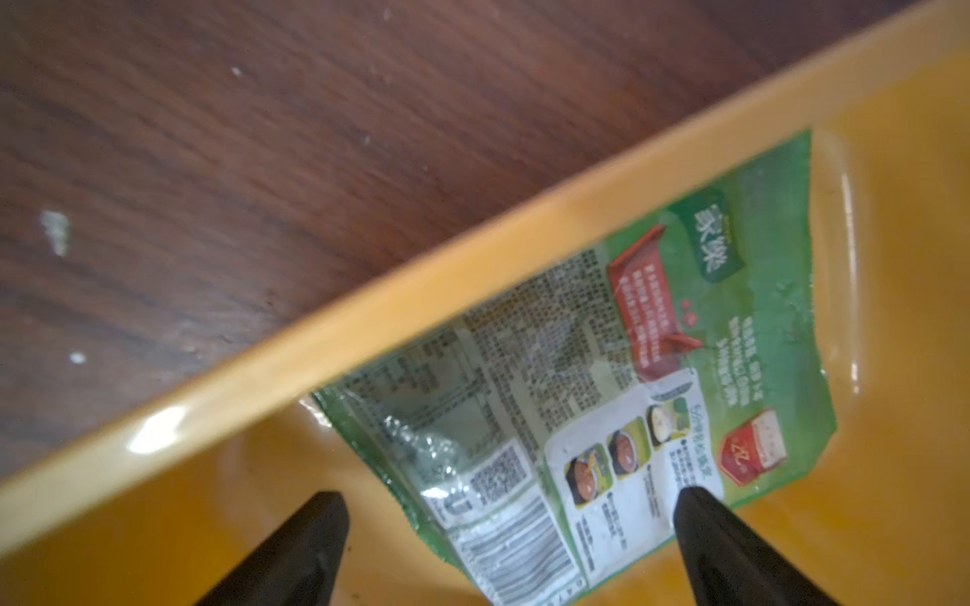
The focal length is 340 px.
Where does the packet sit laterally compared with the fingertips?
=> Roughly 4.4 cm to the right.
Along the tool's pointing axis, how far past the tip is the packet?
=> Estimated 2.6 cm.
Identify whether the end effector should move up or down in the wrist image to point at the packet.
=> Up from the camera's view.
